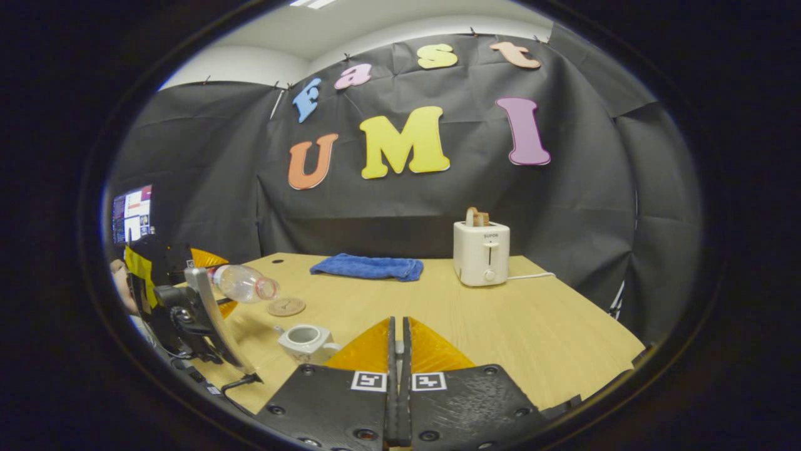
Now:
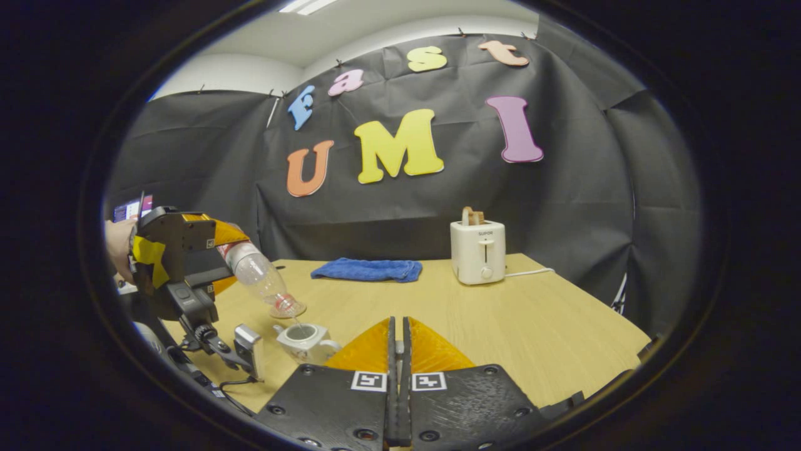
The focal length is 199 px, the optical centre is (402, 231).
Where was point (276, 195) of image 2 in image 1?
[276, 187]
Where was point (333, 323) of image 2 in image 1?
[333, 322]
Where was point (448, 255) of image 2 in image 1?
[450, 255]
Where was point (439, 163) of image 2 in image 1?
[445, 161]
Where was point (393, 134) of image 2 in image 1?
[399, 130]
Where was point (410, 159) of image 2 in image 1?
[416, 156]
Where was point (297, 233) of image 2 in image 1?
[297, 227]
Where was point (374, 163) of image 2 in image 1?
[379, 159]
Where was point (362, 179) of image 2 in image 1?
[365, 174]
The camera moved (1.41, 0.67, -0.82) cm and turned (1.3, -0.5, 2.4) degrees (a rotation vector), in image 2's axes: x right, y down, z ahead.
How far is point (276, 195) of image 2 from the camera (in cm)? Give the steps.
Same point in image 1: (276, 187)
Lens distortion: too large to triangulate
Estimated depth: about 96.8 cm
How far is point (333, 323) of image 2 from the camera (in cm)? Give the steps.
Same point in image 1: (333, 322)
Lens distortion: too large to triangulate
Estimated depth: about 32.7 cm
